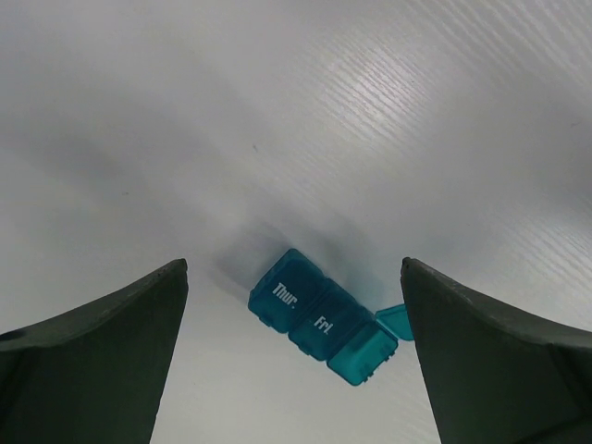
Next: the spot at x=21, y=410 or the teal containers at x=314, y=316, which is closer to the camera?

the spot at x=21, y=410

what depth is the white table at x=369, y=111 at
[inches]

around 7.6 inches

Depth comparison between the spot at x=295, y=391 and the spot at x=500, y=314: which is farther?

the spot at x=295, y=391

